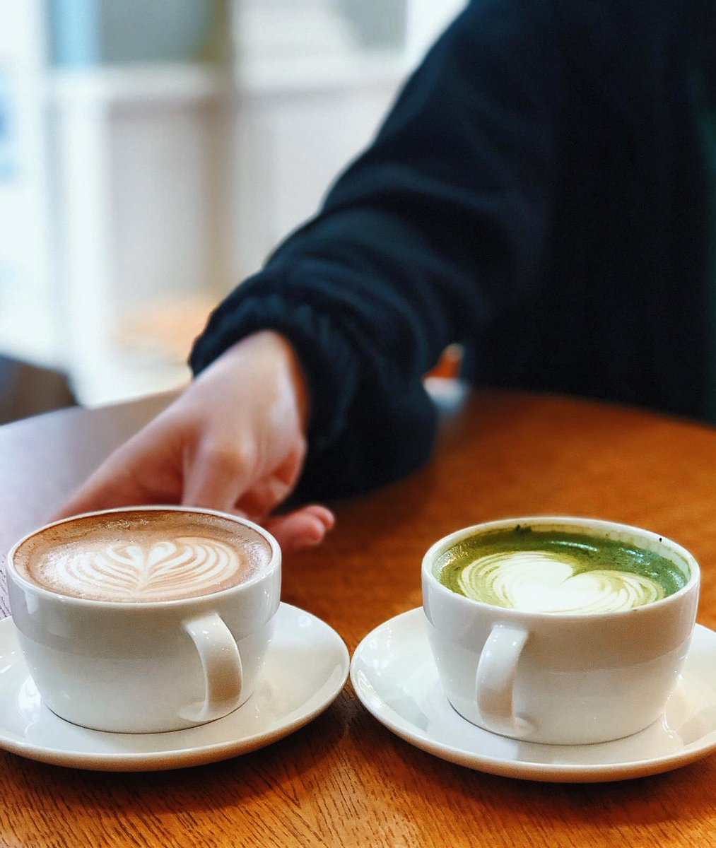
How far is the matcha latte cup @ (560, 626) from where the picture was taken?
59.5 cm

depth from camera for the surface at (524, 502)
94.8 cm

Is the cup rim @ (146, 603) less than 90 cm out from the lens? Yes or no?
Yes

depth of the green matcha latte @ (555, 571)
65.2 cm

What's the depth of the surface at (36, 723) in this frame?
62.1 cm

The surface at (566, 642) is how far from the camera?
59.7 cm

